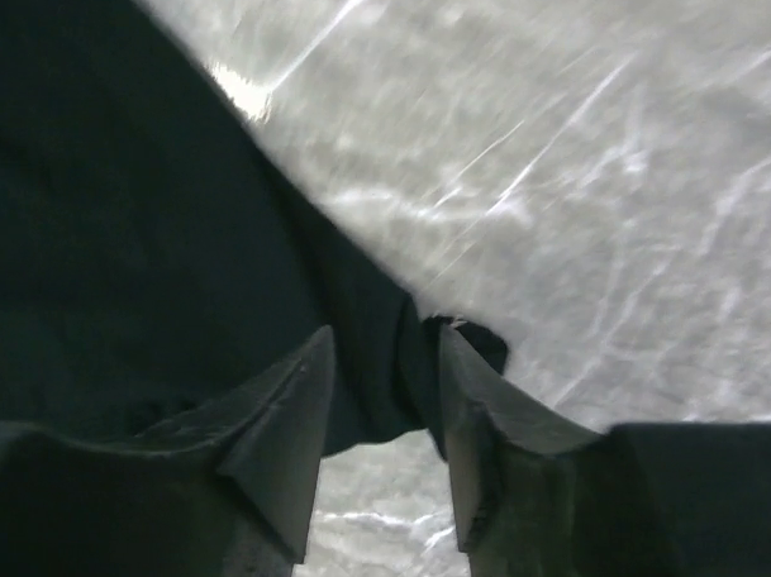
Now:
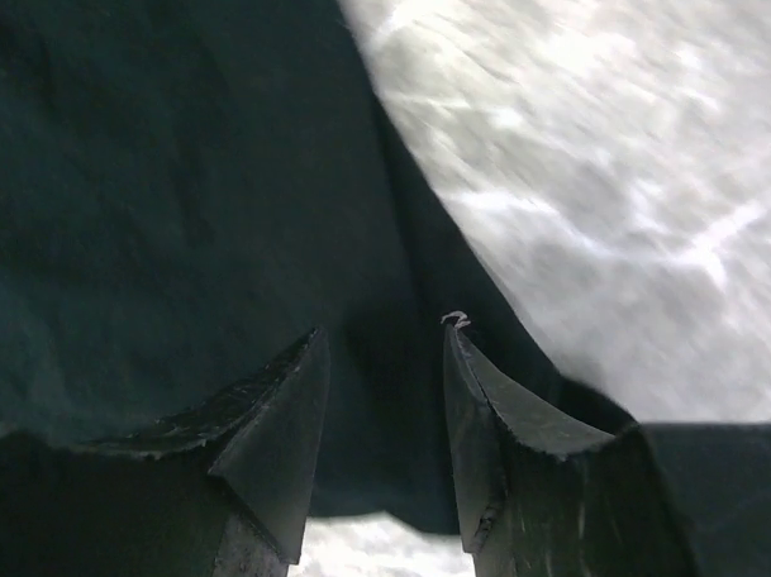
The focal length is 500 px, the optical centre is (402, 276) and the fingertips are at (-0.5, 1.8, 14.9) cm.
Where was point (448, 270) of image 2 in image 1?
[333, 253]
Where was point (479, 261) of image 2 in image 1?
[354, 246]
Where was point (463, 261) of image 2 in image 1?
[344, 247]
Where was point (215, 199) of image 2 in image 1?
[163, 232]
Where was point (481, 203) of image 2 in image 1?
[342, 201]
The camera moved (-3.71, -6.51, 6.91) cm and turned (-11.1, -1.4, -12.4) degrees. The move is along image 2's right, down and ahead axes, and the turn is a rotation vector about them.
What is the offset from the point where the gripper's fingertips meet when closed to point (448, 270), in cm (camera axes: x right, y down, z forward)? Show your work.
Same point in image 1: (333, 253)
Lens distortion: small
With the camera's turn undone = (333, 253) rotated by (11.1, 1.4, 12.4) degrees = (361, 141)
Parallax in y = 141 - 270 = -129 px
Pixels from centre = 141 - 276 = -135 px
Depth = (focal length * move down - pixels from centre * move ahead) / parallax = (500 * (-6.51) - (-135) * 6.91) / (-129) = (-3255 - (-932.85)) / (-129) = -2322.15 / (-129) = 18.0 cm
Right of the camera = (x - centre x) * depth / focal length = (448 - 402) * 18.0 / 500 = 1.7 cm
Down from the camera = (y - centre y) * depth / focal length = (270 - 276) * 18.0 / 500 = -0.2 cm
Offset = (right, down, depth) - fingertips = (1.7, -0.2, 18.0) - (-0.5, 1.8, 14.9) = (2.2, -2.0, 3.1) cm
Between the fingers? no
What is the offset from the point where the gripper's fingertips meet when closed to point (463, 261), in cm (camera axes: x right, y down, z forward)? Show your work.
Same point in image 1: (344, 247)
Lens distortion: small
With the camera's turn undone = (344, 247) rotated by (11.1, 1.4, 12.4) degrees = (373, 137)
Parallax in y = 137 - 261 = -124 px
Pixels from centre = 137 - 276 = -139 px
Depth = (focal length * move down - pixels from centre * move ahead) / parallax = (500 * (-6.51) - (-139) * 6.91) / (-124) = (-3255 - (-960.49)) / (-124) = -2294.51 / (-124) = 18.5 cm
Right of the camera = (x - centre x) * depth / focal length = (463 - 402) * 18.5 / 500 = 2.3 cm
Down from the camera = (y - centre y) * depth / focal length = (261 - 276) * 18.5 / 500 = -0.6 cm
Offset = (right, down, depth) - fingertips = (2.3, -0.6, 18.5) - (-0.5, 1.8, 14.9) = (2.8, -2.4, 3.6) cm
Between the fingers? no
